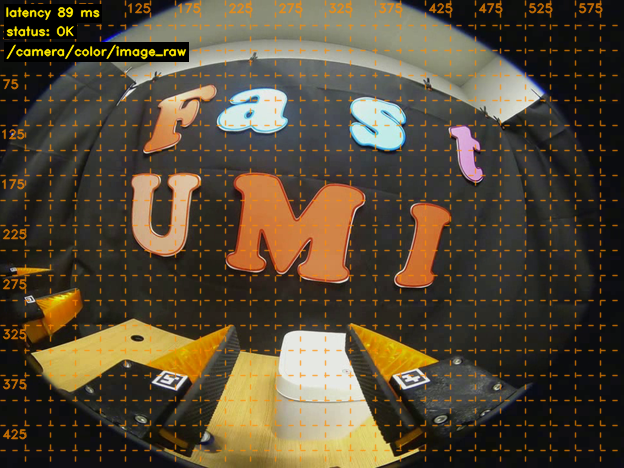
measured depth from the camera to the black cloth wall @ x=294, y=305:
57.7 cm
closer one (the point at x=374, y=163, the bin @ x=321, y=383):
the bin @ x=321, y=383
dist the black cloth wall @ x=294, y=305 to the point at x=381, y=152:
58.9 cm
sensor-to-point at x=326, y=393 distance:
20.0 cm
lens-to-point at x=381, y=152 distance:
57.4 cm
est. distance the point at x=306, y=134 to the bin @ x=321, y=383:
65.1 cm
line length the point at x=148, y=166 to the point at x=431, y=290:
108.0 cm
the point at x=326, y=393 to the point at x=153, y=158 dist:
82.0 cm
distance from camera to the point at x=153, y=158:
49.8 cm
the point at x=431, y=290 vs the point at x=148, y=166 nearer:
the point at x=148, y=166
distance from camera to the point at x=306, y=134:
54.7 cm
